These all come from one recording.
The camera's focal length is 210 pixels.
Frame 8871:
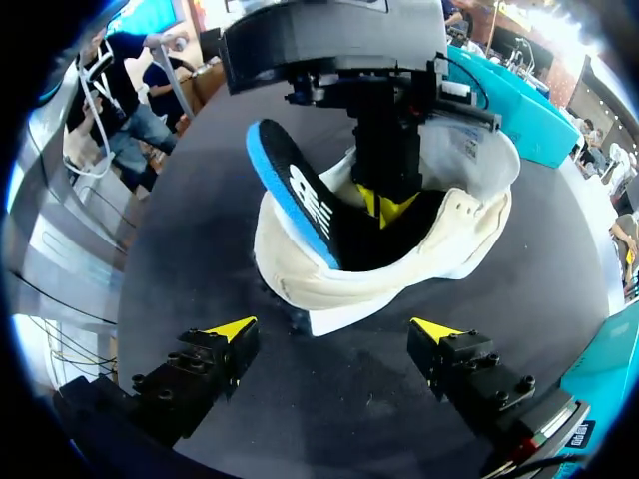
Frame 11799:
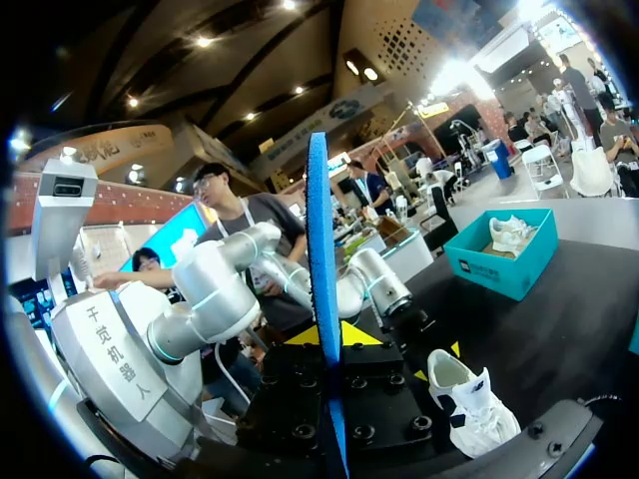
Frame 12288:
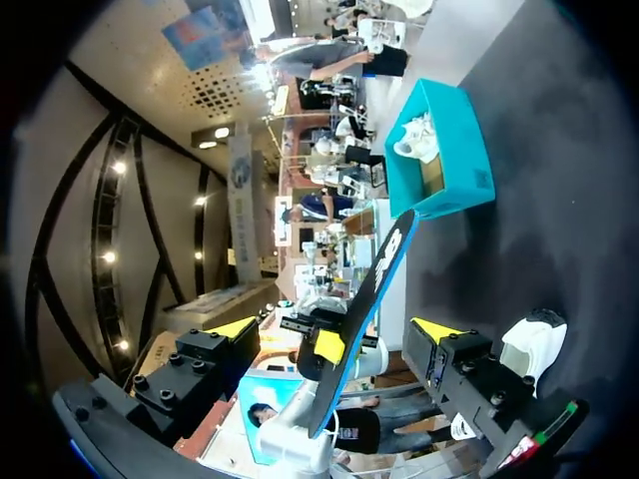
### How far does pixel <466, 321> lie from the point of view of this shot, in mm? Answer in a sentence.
Its depth is about 448 mm.

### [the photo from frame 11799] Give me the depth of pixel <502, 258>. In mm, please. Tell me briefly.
Maybe 426 mm.

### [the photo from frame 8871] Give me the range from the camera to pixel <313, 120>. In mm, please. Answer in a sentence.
That's 318 mm.

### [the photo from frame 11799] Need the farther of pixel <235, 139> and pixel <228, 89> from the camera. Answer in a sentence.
Pixel <235, 139> is deeper.

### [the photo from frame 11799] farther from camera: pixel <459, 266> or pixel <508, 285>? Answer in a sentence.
I think pixel <459, 266>.

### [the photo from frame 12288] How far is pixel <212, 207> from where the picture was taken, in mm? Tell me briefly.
Roughly 6122 mm from the viewpoint.

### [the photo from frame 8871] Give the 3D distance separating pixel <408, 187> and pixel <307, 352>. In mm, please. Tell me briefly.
approx 157 mm

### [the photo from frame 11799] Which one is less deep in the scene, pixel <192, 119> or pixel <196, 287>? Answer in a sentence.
Pixel <196, 287> is the nearer one.

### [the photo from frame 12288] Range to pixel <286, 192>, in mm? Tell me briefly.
6690 mm, roughly.

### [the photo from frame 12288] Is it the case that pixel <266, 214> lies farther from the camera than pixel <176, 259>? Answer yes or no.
Yes.

